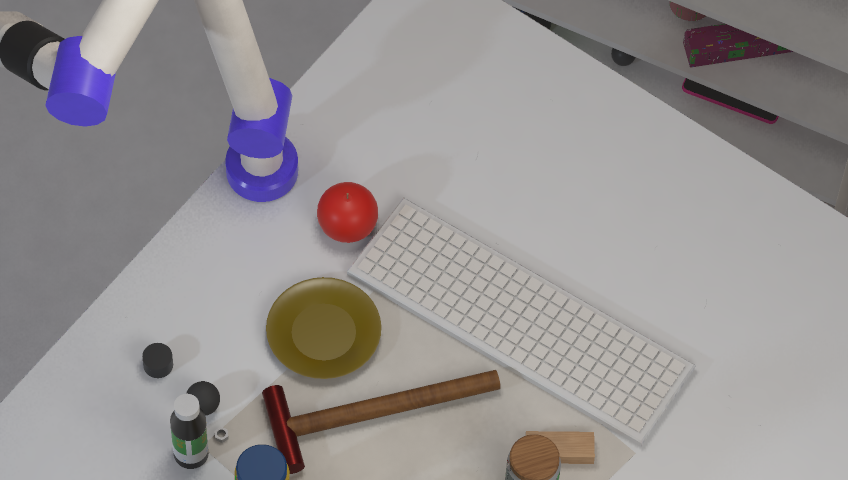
Q: What depth would a depth sensor at the camera report for the cap located at (157, 360)?
A: Approximately 12.7 ft
Q: Estimate depth: the hammer located at (362, 410).
A: Approximately 12.6 ft
Q: Of the spot at (170, 21) and the jar located at (533, 459), which lies nearer to the camera?
A: The jar located at (533, 459)
Q: So how far away from us is the ball located at (205, 396) in this picture?
A: Approximately 12.6 ft
